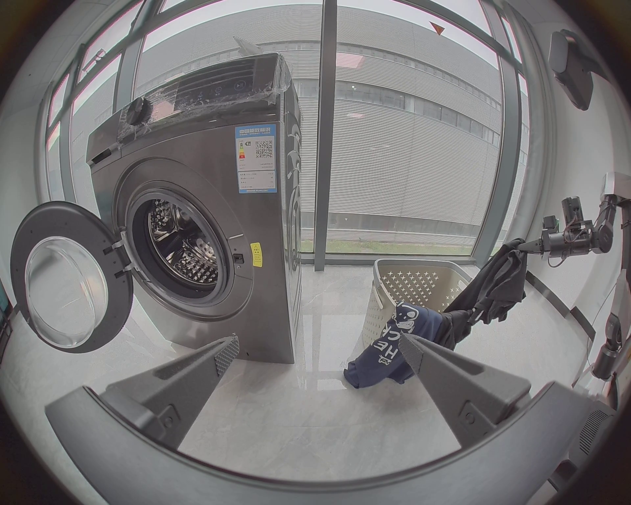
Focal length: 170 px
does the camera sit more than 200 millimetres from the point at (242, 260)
Yes.

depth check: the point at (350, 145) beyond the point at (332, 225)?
No.

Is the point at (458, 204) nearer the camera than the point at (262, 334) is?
No.

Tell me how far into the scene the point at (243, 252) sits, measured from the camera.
337 millimetres.

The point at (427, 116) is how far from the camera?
784 millimetres.

